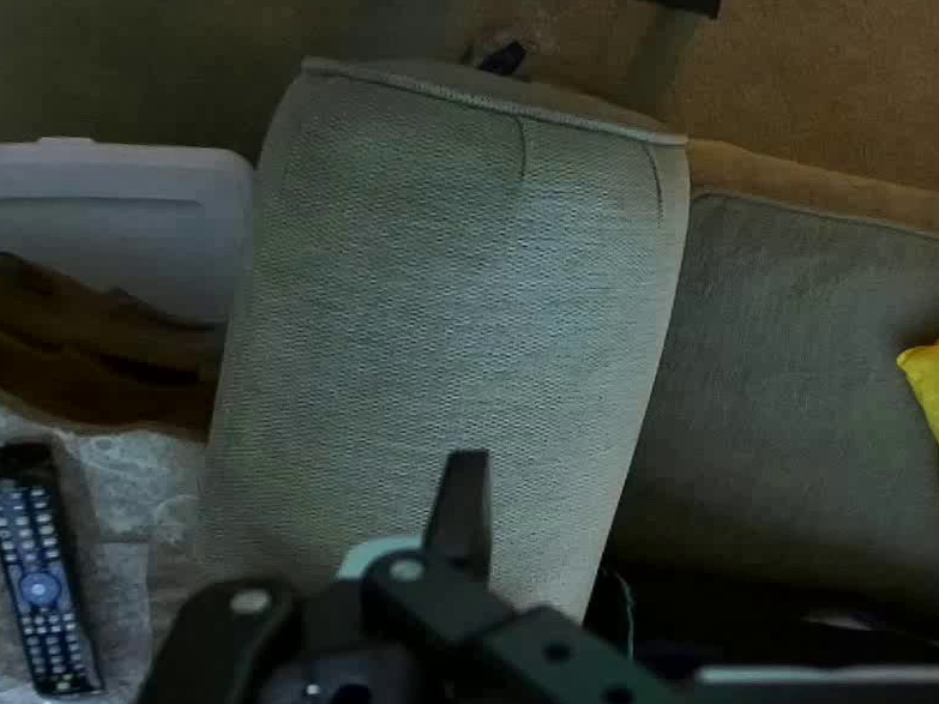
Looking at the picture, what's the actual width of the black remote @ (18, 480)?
Around 4.9 cm, I'd say.
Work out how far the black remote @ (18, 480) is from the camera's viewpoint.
Around 62.1 cm.
